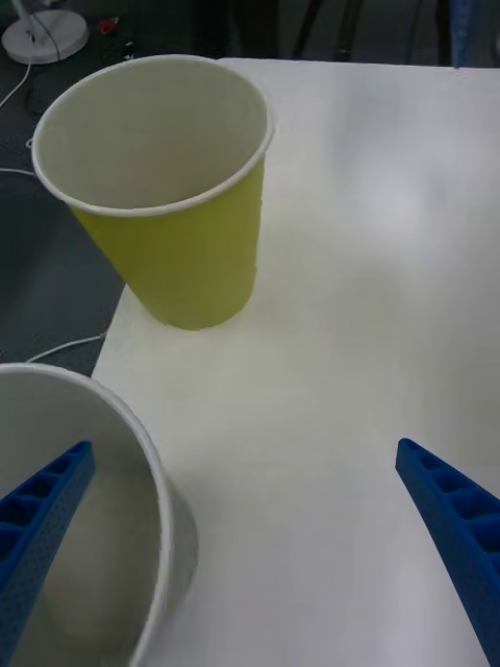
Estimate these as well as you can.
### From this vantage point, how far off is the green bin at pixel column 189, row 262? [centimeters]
36.9 centimeters

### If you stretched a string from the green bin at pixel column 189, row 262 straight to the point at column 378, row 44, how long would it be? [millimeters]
2357 millimeters

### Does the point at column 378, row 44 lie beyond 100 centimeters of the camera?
yes

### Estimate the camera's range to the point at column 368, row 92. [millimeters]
736 millimeters

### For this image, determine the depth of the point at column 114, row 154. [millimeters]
440 millimeters

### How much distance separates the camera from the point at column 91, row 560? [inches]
16.0 inches

